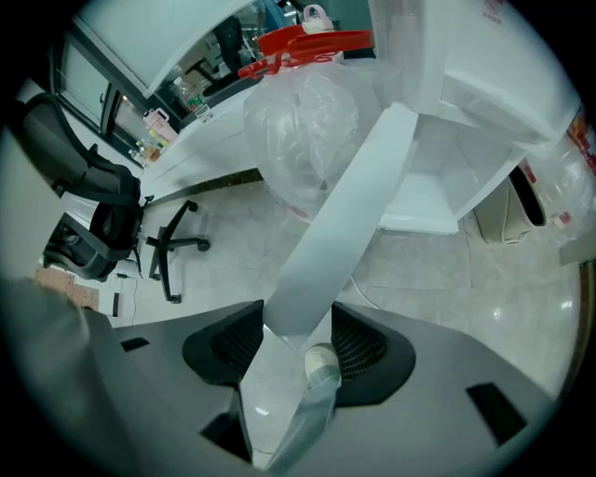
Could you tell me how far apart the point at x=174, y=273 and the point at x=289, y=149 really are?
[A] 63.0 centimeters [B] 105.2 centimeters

[B]

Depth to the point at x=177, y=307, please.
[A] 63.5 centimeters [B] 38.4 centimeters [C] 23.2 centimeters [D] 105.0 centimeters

[A]

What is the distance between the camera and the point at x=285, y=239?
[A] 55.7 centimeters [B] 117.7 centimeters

[A]

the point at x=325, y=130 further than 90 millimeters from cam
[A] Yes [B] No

[A]

